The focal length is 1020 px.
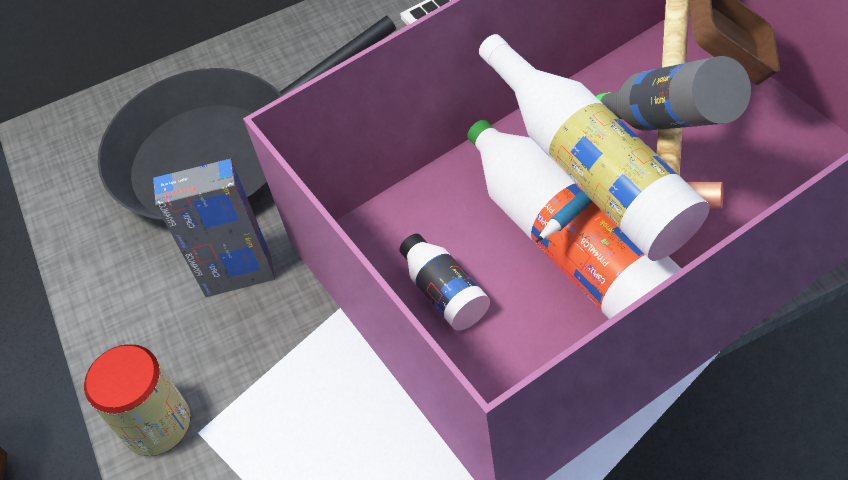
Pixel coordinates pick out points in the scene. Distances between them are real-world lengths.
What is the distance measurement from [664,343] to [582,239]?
0.157 metres

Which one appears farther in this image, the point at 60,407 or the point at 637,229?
the point at 60,407

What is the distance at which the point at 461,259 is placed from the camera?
114.2 centimetres

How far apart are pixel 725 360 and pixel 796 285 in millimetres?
1024

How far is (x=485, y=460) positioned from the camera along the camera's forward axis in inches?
35.33

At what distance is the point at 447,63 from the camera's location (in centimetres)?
112.4

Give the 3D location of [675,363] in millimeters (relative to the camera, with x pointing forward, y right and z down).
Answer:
(988, 243, 120)

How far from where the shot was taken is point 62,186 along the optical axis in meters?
1.276

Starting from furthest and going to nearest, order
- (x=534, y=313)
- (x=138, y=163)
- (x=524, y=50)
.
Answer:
(x=138, y=163), (x=524, y=50), (x=534, y=313)

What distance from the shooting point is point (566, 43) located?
4.036 feet

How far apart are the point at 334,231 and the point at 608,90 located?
494mm

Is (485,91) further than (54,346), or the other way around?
(54,346)

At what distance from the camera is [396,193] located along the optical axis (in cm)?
120.6

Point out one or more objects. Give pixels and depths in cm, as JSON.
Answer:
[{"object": "can", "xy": [137, 399], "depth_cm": 96.4}]

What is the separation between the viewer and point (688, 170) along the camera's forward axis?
1179 mm

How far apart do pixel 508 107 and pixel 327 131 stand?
268 mm

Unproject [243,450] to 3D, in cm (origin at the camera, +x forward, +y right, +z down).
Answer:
(104.1, -18.4, 21.5)

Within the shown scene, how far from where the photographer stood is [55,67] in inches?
52.18
